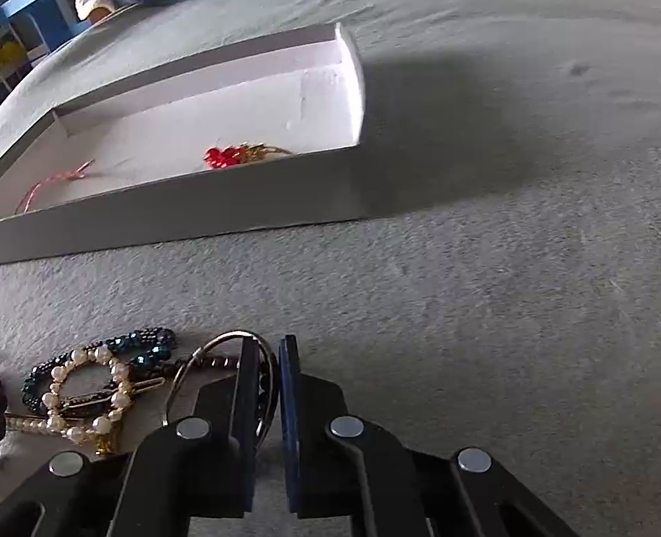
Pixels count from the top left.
(1) Is point (529,337) further away from the camera than point (237,260)?
[A] Yes
[B] No
Solution: [B] No
(2) Is point (157,174) further away from the camera than point (222,351)?
[A] No
[B] Yes
Solution: [B] Yes
(3) Is point (456,149) further away from the camera than point (22,67)?
[A] No
[B] Yes
Solution: [A] No
(4) What depth does the camera see point (440,423) at?
[A] 11.2 centimetres
[B] 2.3 centimetres
[C] 5.1 centimetres
Solution: [A] 11.2 centimetres
(5) Quick check: how far is point (456,149) from point (22,67)?
[A] 49.1 centimetres
[B] 107.9 centimetres
[C] 237.3 centimetres
Solution: [C] 237.3 centimetres
